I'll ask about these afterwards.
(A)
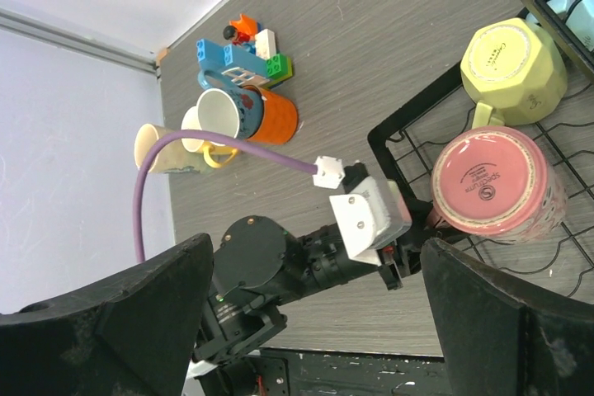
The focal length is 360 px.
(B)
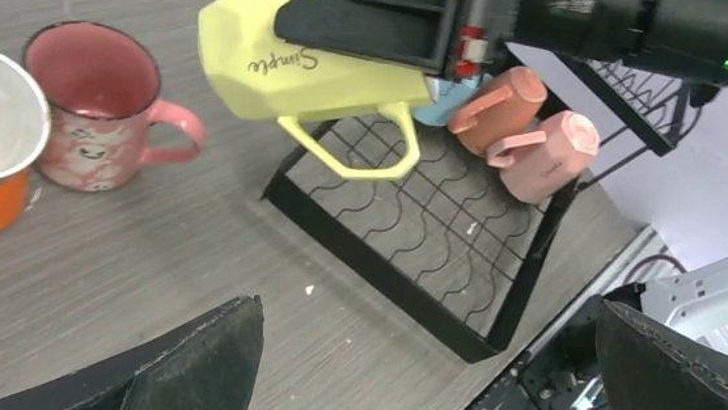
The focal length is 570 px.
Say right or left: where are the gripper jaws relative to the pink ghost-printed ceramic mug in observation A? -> Left
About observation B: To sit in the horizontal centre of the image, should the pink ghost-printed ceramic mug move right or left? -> Right
